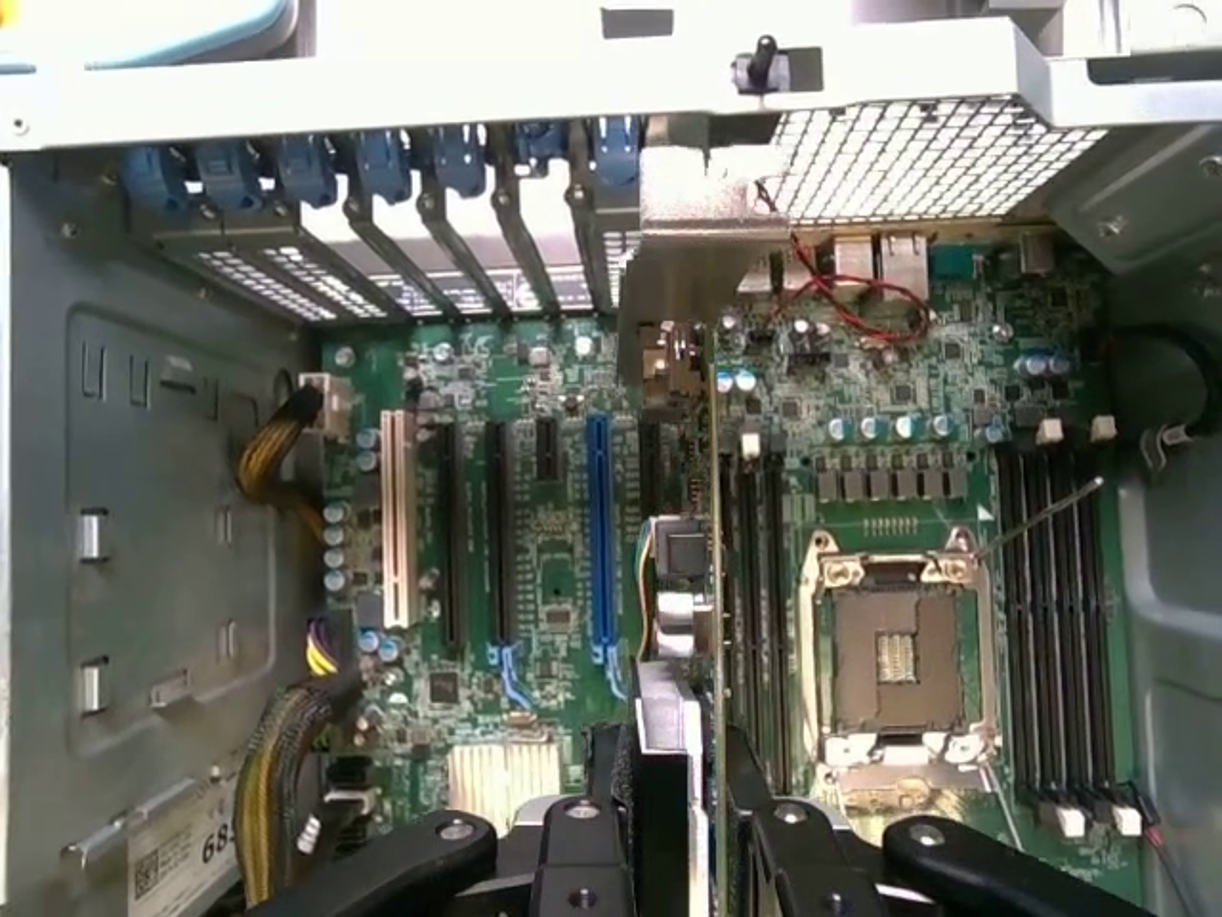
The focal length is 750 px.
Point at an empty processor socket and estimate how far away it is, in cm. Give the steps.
Position in the image: (898, 658)
Edge pixels: (898, 591), (898, 732)
Span in pixels = 732 − 591 = 141 px
True span ≈ 5.6 cm
Depth = focal length × true span / span in pixels = 750 × 5.6 / 141 = 29.8 cm
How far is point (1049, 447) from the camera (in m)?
0.290
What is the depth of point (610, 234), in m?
0.219
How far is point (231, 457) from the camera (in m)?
0.261
